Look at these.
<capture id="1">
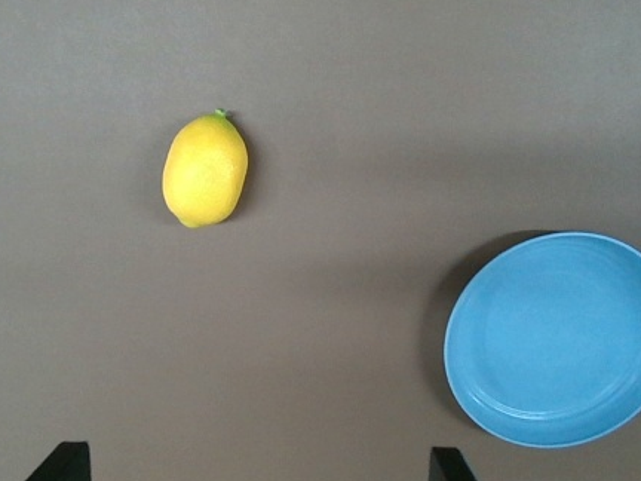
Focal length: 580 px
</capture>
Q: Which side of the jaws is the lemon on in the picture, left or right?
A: left
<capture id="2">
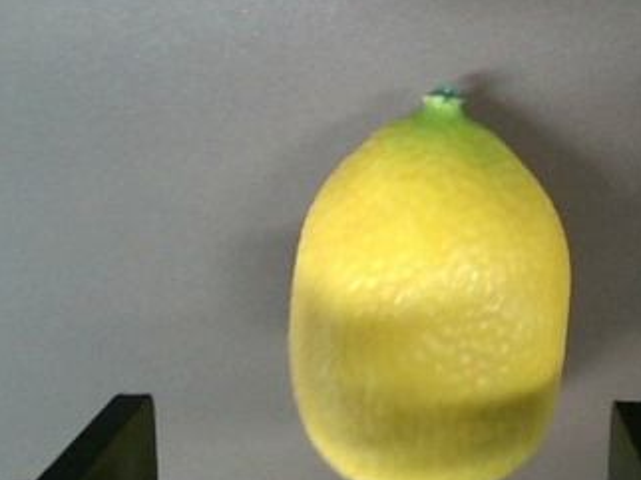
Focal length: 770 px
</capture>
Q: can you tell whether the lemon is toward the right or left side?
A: right
